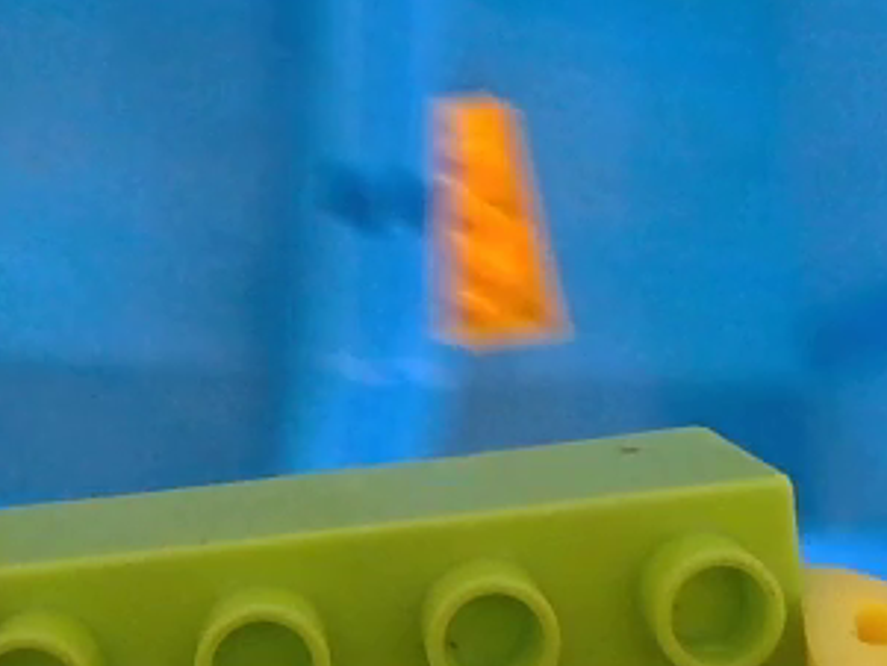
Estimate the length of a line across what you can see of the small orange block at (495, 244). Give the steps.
Physical span ≈ 6.7 cm
Opposite edges: (483, 95), (503, 342)
Span in the image = √((503 - 483)² + (342 - 95)²) = 248 px
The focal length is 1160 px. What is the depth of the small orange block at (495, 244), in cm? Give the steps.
Distance from the camera = focal length · physical span / span in the image = 1160 · 6.7 / 248 = 31.3 cm
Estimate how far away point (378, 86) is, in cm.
21.3
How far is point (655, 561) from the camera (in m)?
0.078
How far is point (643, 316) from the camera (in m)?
0.322
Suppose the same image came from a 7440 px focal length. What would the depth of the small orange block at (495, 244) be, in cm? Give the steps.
Distance from the camera = focal length · physical span / span in the image = 7440 · 6.7 / 248 = 201.0 cm
